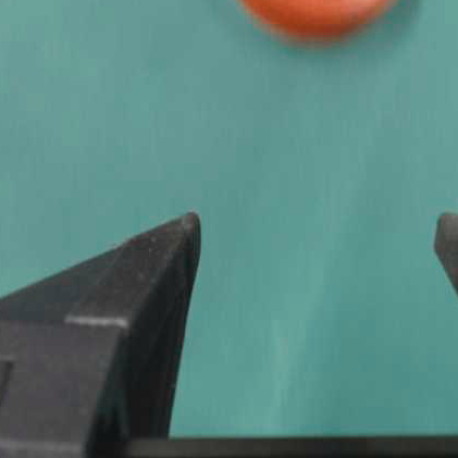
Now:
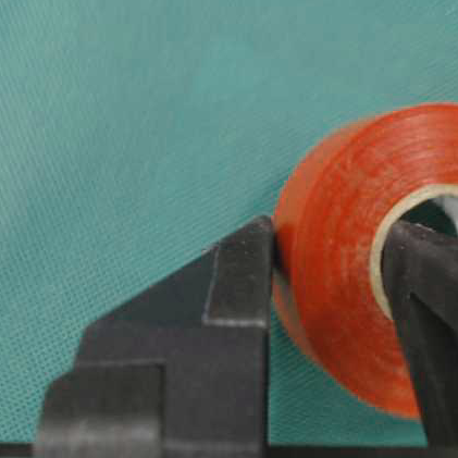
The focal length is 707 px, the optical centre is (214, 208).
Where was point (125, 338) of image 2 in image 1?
on the gripper
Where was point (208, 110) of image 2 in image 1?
out of view
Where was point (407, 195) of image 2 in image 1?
out of view
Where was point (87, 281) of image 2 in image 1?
out of view
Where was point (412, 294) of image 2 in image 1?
on the gripper
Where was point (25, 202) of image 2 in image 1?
out of view
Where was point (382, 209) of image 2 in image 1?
out of view
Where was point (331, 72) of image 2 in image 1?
out of view
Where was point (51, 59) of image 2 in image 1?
out of view
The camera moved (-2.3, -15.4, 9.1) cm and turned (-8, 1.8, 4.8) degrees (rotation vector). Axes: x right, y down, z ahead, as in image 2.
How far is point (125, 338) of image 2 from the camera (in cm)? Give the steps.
Match in image 1: it moves with the camera, so can't triangulate
Depth ≈ 8.4 cm
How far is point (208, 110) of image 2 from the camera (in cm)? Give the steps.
Match in image 1: out of view, so can't triangulate
Depth ≈ 18.4 cm
